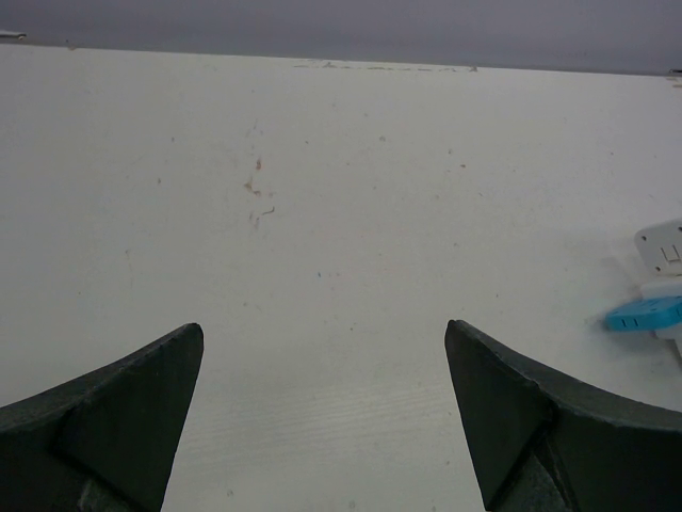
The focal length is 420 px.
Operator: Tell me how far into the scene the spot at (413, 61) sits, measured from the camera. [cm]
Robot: Roughly 64.8 cm.
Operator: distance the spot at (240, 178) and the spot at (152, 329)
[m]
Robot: roughly 0.186 m
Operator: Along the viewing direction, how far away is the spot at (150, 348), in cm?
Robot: 11.6 cm.
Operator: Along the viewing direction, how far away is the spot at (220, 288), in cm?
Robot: The spot at (220, 288) sits about 38.7 cm away.
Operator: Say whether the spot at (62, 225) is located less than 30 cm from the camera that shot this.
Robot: No
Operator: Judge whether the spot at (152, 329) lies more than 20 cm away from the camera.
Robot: Yes
